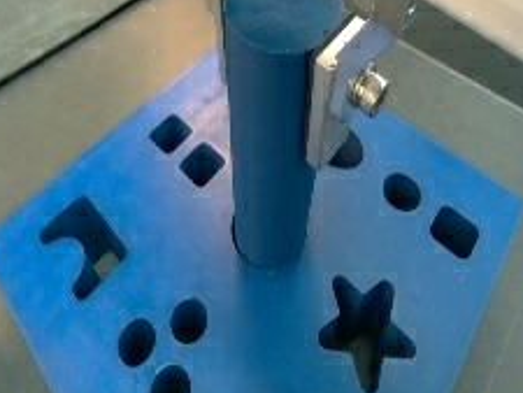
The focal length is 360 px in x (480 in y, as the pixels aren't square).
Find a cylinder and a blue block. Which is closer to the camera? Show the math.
Cylinder: pixel (277, 15), depth ~ 11.1 cm
Blue block: pixel (163, 352), depth ~ 17.5 cm
Depths: 11.1 < 17.5
Closer: cylinder
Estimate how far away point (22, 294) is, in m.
0.192
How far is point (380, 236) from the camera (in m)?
0.205
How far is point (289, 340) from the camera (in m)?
0.177
